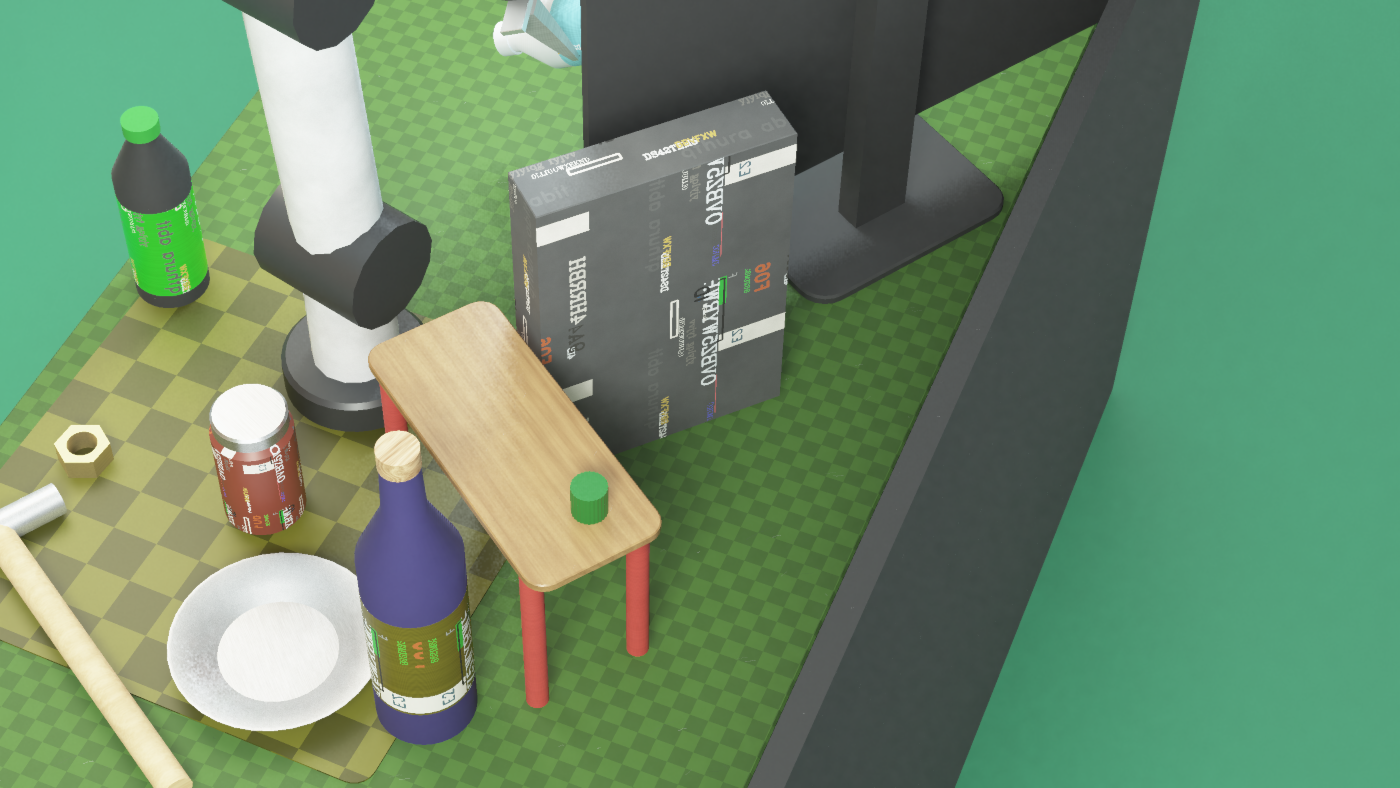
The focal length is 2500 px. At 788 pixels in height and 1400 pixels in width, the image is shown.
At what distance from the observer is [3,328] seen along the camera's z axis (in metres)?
2.907

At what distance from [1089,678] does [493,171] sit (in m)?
0.866

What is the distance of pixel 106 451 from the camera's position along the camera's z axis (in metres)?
1.996

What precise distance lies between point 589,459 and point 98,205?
4.682 ft

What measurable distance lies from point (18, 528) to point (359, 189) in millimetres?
385

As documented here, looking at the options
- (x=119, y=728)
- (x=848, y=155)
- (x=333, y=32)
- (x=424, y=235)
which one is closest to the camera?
(x=333, y=32)

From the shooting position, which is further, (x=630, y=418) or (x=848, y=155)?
(x=848, y=155)

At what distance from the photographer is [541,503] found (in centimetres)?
177.2

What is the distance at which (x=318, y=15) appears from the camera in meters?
1.686

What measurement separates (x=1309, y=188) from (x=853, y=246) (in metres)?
1.126

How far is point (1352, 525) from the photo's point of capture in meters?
2.759

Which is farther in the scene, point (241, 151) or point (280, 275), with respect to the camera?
point (241, 151)

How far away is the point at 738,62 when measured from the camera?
197.1 cm

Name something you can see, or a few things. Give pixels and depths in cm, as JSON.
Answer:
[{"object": "jar", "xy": [257, 459], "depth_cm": 188.8}]

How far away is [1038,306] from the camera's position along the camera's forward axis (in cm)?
194.3

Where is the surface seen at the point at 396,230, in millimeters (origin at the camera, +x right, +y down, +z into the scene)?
(-232, -125, 1906)

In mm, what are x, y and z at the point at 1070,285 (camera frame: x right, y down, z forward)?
(314, -92, 2115)

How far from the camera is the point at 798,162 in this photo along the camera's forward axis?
211.2cm
